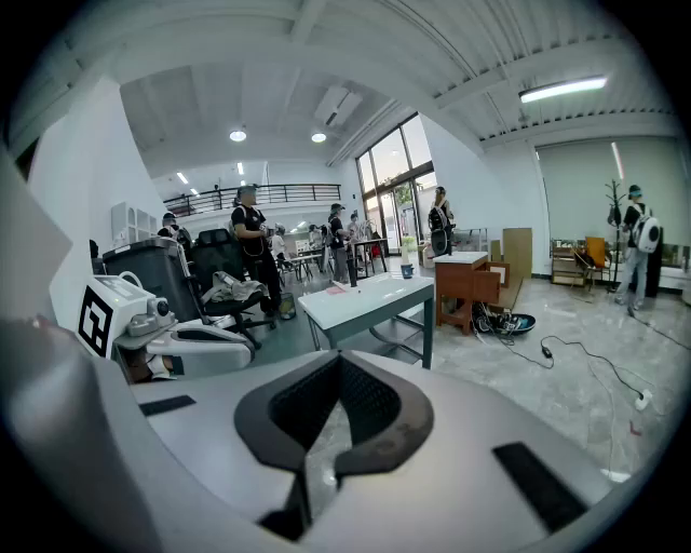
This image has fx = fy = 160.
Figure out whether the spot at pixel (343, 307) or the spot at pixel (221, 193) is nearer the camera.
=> spot at pixel (343, 307)
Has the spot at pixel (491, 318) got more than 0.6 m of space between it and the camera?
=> Yes
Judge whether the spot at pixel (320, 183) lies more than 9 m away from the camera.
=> No
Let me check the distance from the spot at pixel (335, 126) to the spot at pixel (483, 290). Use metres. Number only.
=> 6.94
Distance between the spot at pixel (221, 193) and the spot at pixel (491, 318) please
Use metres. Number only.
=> 7.96
